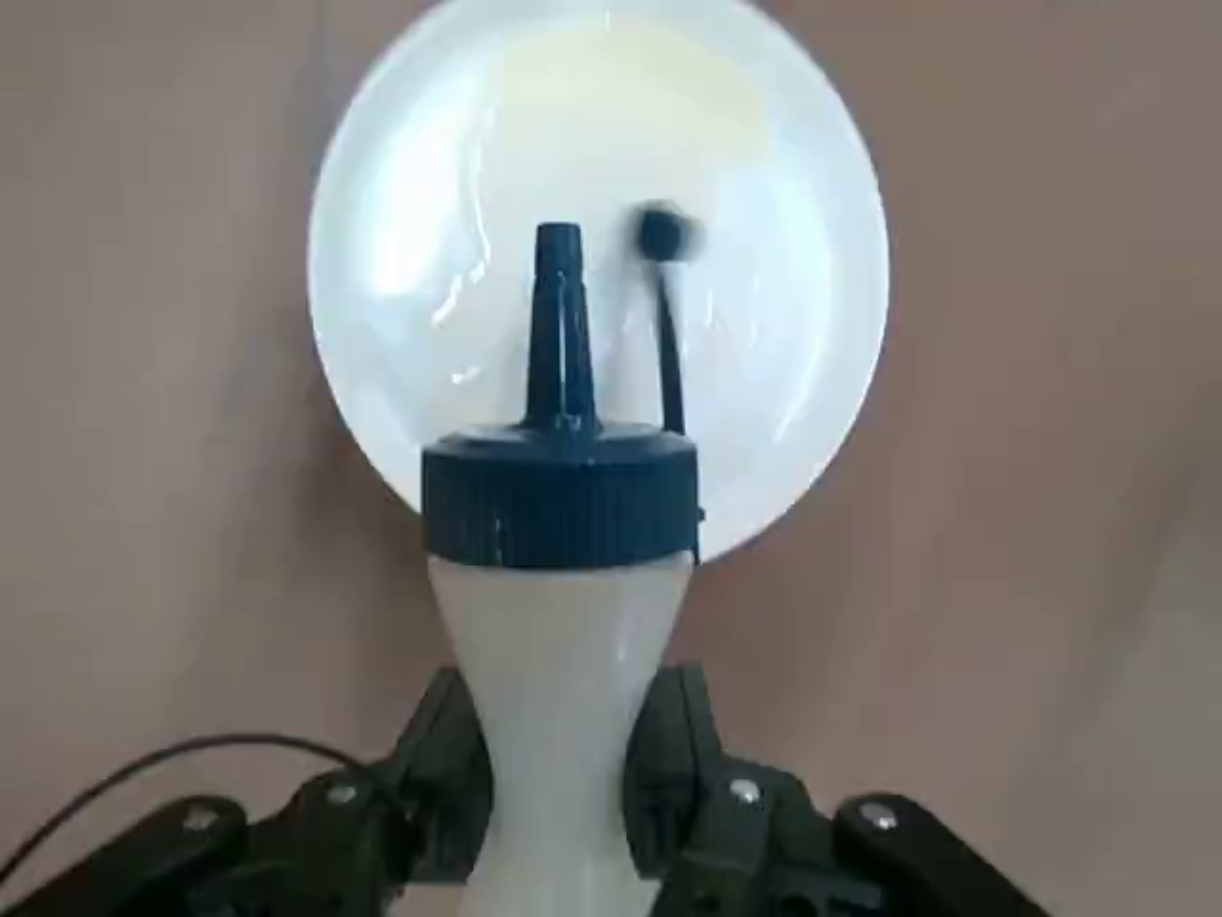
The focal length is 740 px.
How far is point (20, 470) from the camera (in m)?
0.208
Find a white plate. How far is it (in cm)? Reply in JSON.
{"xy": [516, 115], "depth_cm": 21.9}
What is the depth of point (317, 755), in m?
0.250
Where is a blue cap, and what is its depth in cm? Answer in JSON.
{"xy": [562, 488], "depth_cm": 10.3}
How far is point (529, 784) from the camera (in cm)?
11.2
